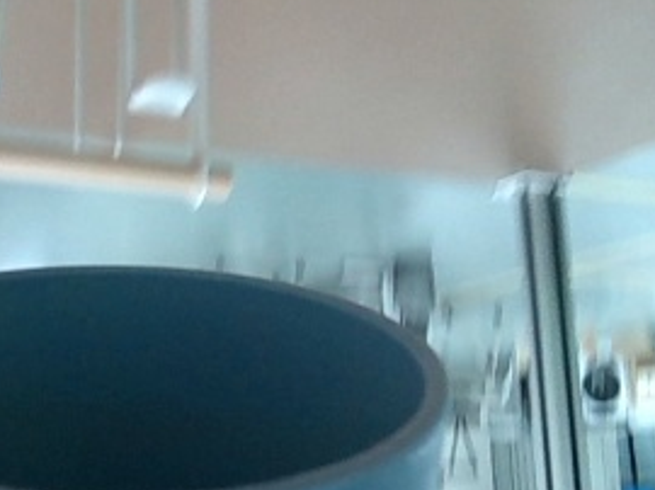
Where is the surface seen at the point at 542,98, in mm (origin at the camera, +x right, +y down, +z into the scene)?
(176, -123, 820)

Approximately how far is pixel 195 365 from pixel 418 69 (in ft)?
2.06

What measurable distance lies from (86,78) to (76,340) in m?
0.61

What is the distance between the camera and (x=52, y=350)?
129 millimetres

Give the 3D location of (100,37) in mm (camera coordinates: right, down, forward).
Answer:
(-156, -143, 632)

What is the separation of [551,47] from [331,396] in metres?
0.63

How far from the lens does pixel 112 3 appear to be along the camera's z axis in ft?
1.90

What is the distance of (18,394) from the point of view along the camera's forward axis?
0.418ft

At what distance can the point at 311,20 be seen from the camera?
63.8cm

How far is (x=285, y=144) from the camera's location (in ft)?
2.94

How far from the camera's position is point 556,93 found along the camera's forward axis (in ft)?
2.65

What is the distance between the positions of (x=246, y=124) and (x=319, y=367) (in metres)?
0.73

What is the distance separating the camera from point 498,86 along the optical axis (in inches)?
30.92

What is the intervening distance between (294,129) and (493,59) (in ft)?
0.67

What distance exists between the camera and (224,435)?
13.4cm

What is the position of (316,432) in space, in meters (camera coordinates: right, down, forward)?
(-0.002, 0.025, 0.126)

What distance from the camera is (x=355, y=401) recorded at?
0.12 metres

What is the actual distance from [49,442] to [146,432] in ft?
0.05
